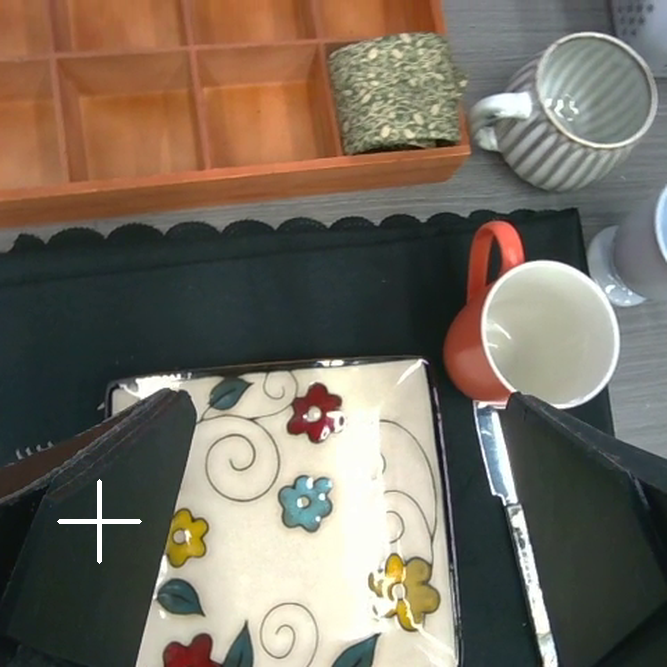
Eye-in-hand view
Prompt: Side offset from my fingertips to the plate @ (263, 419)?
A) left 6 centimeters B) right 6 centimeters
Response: A)

